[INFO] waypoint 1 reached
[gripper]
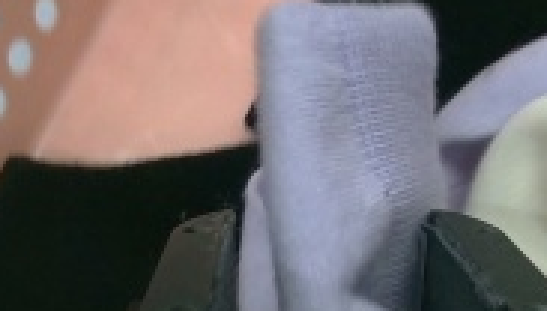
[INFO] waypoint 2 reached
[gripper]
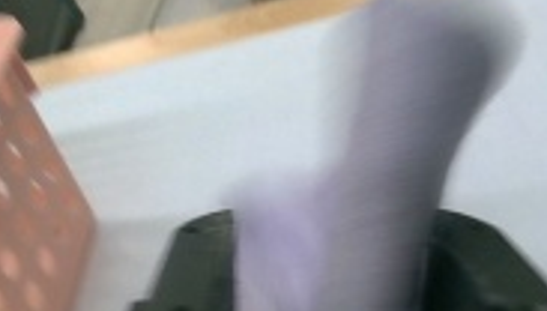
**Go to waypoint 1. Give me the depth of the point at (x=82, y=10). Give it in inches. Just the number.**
7.7

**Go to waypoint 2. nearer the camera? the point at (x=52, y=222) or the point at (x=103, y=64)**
point at (x=52, y=222)

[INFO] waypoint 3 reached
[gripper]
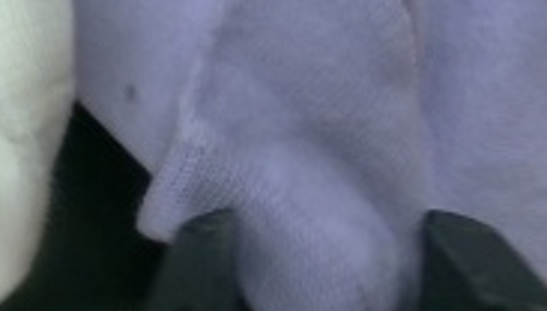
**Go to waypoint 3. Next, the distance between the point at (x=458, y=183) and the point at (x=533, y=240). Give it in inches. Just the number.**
0.5

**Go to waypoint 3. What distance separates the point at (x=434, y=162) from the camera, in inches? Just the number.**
3.7

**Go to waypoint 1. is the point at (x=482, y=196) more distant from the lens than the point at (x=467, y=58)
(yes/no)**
no

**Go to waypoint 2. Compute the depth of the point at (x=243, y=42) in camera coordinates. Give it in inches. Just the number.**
13.2

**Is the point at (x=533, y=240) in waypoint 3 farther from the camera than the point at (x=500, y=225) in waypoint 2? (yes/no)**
no

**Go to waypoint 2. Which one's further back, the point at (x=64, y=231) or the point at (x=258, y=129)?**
point at (x=258, y=129)

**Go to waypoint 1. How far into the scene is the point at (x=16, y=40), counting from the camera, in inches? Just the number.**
6.9

